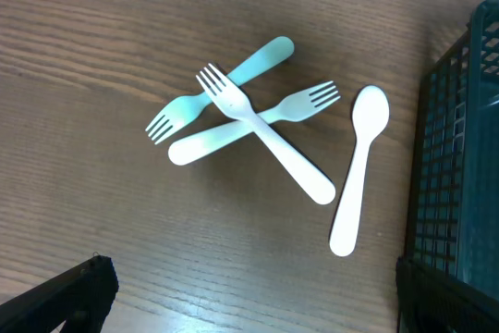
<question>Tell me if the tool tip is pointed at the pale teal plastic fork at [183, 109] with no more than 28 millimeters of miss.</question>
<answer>nope</answer>
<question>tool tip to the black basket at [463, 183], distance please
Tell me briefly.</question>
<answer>165 millimeters from the fingertips.</answer>
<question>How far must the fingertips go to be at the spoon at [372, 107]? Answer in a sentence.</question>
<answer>I estimate 234 millimeters.</answer>
